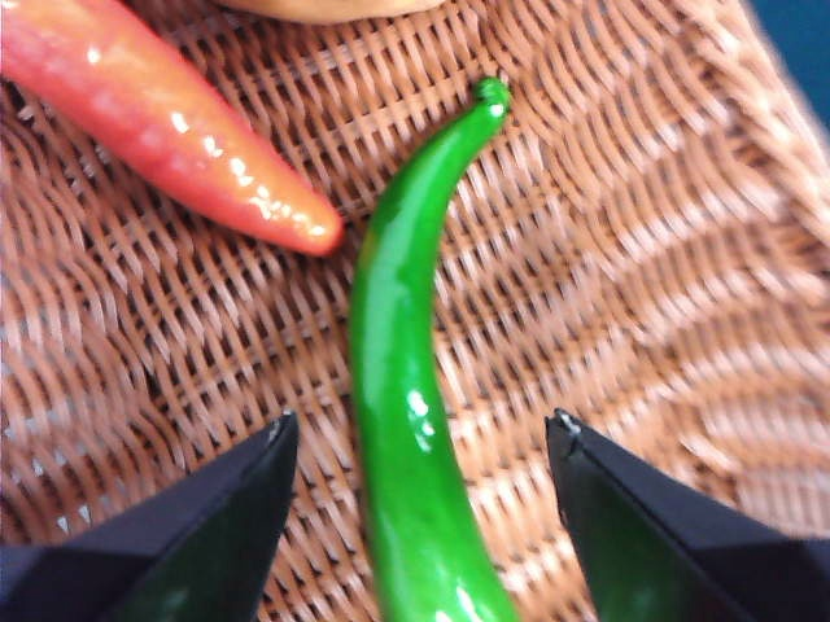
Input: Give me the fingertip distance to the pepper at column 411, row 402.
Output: My estimate: 1.1 cm.
